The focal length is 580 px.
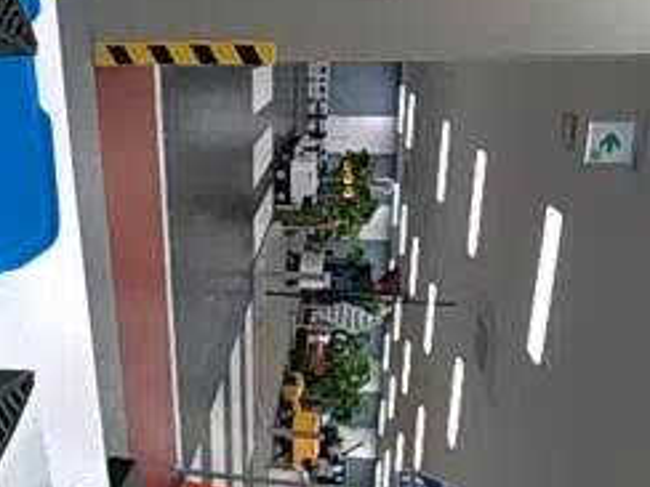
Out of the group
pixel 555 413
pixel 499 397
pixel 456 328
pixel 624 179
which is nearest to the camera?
pixel 624 179

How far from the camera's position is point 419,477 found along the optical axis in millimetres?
4057

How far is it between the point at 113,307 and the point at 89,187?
26.62 inches

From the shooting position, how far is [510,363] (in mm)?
5719

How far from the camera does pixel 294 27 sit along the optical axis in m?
2.293

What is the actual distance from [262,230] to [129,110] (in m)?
5.158

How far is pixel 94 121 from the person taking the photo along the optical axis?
2.414 meters

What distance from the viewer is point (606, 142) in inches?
131.05

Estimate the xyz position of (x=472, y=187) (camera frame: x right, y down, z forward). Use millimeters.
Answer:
(1750, -688, 7235)

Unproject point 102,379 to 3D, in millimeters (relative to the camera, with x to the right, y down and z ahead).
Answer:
(-1051, 645, 2640)

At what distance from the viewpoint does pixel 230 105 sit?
5.546m

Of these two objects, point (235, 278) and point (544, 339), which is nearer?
point (544, 339)

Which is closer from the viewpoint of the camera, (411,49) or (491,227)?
(411,49)

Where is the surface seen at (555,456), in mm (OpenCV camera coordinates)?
(1670, 1565, 4592)

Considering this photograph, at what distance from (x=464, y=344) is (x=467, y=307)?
0.513 m

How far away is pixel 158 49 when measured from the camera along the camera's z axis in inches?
92.15

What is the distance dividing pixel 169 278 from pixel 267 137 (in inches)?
200.96

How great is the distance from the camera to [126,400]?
10.274 feet

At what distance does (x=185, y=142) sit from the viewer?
158.08 inches

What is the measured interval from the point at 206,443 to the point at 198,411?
43.2 centimetres

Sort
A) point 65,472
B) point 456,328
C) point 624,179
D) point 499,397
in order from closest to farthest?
1. point 65,472
2. point 624,179
3. point 499,397
4. point 456,328

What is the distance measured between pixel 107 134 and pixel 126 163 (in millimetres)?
290

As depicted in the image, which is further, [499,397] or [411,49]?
[499,397]
